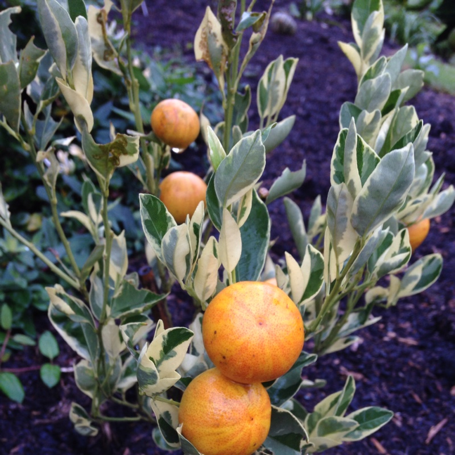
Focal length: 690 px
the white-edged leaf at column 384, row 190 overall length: 0.06 metres.
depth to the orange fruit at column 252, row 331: 0.42 metres.
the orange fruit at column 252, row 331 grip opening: 0.06 metres.
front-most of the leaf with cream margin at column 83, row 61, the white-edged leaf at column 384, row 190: The white-edged leaf.
